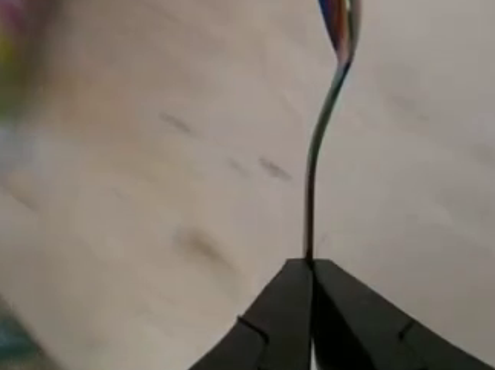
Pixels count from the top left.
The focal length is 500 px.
depth of the metallic spoon at (330,8): 16 cm
greater camera distance (the point at (411,299), the point at (298,49)): the point at (298,49)
the point at (276,265) depth value: 16 cm
depth of the point at (66,104): 21 cm
the point at (411,299)–the metallic spoon at (330,8) distance: 10 cm
estimated depth of the point at (379,173): 15 cm
